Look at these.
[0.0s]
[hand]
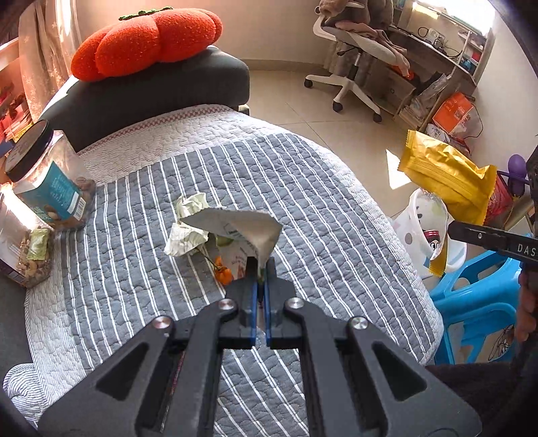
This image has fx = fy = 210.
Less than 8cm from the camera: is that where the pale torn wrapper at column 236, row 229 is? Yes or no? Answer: no
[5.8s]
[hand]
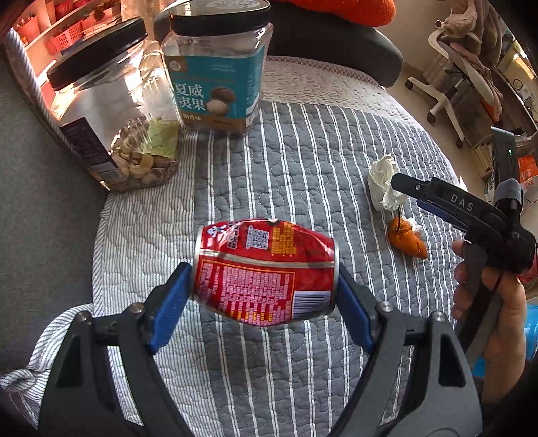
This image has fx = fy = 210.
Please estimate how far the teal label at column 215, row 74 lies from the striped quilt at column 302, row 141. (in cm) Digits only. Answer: 13.8
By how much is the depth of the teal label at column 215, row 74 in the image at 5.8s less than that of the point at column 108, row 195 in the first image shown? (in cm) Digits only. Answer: 11.7
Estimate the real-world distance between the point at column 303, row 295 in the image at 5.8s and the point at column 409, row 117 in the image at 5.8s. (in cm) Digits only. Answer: 44.2
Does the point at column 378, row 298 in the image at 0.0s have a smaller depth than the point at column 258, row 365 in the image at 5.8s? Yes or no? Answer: no
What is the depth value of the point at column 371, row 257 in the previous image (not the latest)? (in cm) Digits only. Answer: 27.5
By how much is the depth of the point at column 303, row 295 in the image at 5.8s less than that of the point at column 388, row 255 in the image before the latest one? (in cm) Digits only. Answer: 18.2
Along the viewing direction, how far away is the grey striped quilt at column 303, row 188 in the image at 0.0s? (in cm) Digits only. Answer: 32.5
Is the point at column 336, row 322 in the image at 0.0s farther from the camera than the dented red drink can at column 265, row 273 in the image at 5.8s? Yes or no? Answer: no
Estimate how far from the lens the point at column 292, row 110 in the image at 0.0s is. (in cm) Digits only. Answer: 98.6
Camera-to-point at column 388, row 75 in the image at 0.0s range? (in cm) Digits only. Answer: 125.5
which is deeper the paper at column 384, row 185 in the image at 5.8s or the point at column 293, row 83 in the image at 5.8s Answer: point at column 293, row 83 in the image at 5.8s
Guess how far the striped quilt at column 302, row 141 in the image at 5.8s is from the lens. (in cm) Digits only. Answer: 24.7
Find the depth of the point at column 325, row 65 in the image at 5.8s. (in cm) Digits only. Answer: 32.7
